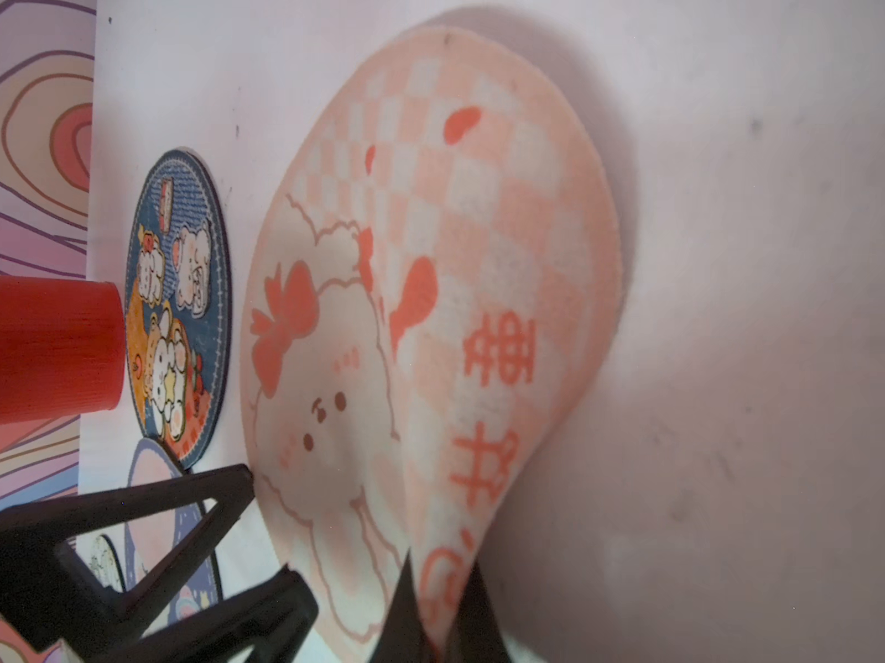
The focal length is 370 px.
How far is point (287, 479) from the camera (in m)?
0.146
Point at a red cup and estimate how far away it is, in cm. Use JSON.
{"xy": [29, 343], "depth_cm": 27.0}
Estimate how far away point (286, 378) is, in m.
0.145
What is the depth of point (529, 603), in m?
0.085
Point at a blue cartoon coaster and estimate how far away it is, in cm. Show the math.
Location: (176, 254)
Edge pixels: (176, 150), (180, 464)
Size in the image = sqrt((180 - 176)^2 + (464 - 150)^2) = 314 px
Physical size ≈ 17.8 cm
Depth = focal length * physical size / size in the image = 370 * 17.8 / 314 = 21.0 cm
